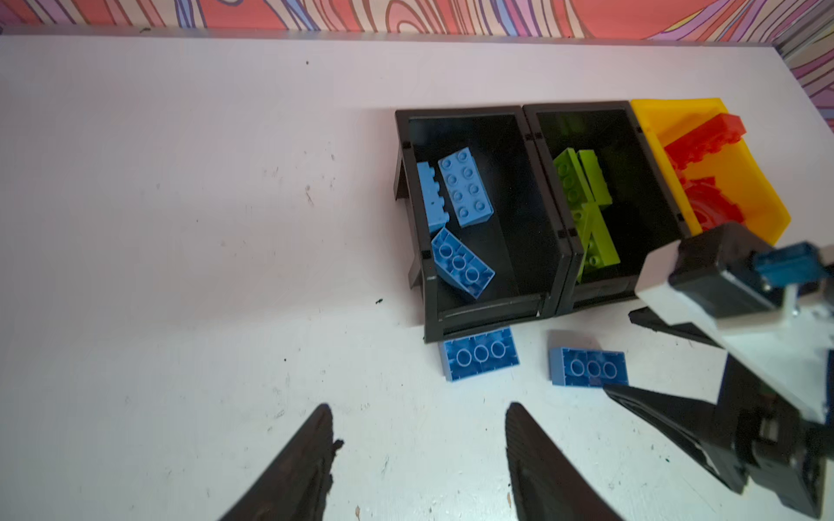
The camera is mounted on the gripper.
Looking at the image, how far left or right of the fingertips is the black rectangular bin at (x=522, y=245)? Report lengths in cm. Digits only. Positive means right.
+10.2

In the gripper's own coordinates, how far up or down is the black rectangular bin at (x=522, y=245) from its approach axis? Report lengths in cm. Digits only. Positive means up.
-2.8

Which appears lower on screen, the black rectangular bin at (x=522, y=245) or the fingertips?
The fingertips

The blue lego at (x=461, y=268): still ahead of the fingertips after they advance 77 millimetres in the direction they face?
Yes

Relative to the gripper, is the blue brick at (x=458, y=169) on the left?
No

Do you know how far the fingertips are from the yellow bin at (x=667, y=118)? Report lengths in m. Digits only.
0.383

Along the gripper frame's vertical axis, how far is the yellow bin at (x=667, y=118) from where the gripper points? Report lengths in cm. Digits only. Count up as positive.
+7.1

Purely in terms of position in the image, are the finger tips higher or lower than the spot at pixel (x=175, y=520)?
Higher

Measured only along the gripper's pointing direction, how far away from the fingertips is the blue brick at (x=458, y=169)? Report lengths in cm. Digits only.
22.4

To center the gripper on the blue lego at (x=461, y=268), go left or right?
right

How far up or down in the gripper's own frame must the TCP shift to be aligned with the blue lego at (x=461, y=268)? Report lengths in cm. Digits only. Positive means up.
-4.4

